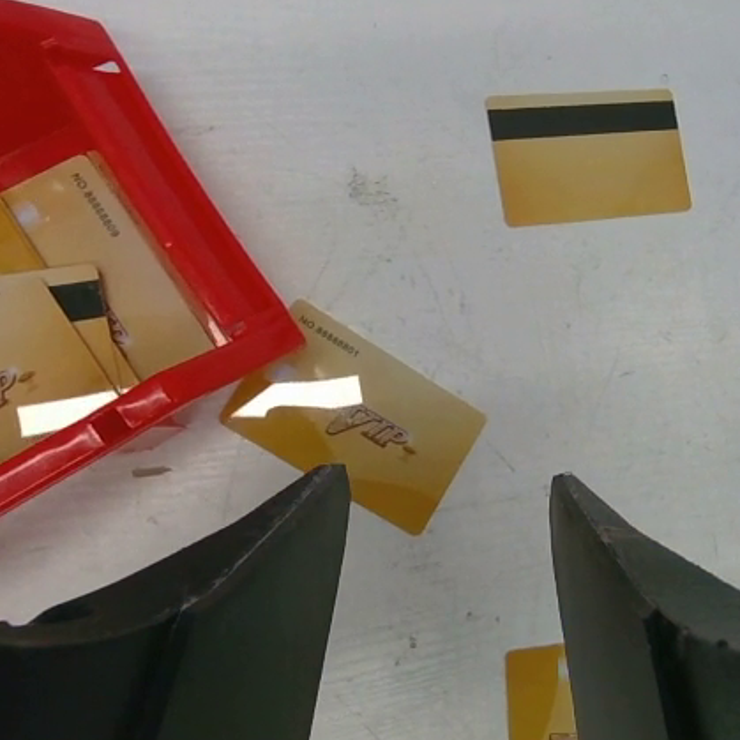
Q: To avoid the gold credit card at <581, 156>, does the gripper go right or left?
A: Left.
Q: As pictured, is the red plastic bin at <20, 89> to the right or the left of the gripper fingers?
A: Left.
